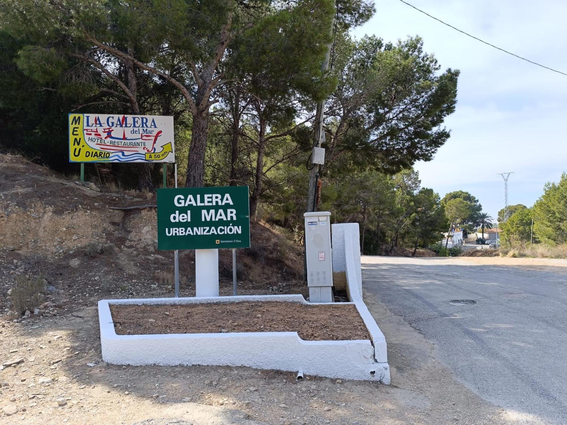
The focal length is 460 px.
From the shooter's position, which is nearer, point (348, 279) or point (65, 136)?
point (348, 279)

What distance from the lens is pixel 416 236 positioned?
5553 centimetres

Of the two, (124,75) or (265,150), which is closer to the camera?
(124,75)

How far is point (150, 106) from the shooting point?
56.2 ft

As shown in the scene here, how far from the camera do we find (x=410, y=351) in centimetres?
623

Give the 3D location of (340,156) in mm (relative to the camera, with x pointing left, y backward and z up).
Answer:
(-2049, -16328, 1998)

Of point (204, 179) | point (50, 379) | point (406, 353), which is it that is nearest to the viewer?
point (50, 379)

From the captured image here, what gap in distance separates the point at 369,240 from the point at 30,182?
4142 centimetres

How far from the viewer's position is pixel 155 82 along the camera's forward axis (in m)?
16.4

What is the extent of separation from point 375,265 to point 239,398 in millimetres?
15626

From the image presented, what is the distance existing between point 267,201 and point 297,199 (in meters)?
1.48

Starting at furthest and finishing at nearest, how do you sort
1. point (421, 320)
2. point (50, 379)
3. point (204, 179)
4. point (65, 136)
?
point (204, 179) > point (65, 136) > point (421, 320) > point (50, 379)

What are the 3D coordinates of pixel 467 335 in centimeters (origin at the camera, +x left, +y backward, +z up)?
(-272, -676, -182)

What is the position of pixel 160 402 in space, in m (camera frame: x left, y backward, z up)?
(1.16, -4.32, -1.80)

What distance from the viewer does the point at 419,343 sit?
21.5 ft

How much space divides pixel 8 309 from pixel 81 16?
6.76m

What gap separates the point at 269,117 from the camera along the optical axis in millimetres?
14172

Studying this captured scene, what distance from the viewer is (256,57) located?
10.8 metres

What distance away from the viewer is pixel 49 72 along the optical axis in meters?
11.3

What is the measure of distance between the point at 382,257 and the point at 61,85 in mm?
21321

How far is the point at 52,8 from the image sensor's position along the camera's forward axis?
10.6m

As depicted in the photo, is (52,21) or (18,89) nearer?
(52,21)

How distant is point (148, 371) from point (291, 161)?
46.9ft
